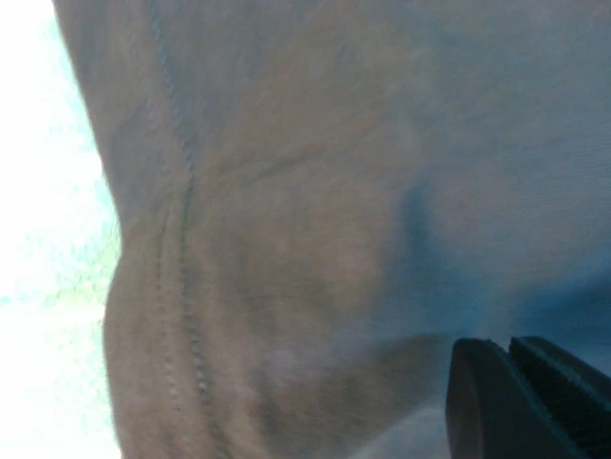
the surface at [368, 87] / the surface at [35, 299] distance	99 millimetres
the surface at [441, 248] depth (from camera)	130 millimetres
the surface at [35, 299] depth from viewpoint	145 millimetres
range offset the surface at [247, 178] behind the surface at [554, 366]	39 millimetres
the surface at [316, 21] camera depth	138 millimetres
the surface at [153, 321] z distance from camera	142 millimetres
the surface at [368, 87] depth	137 millimetres
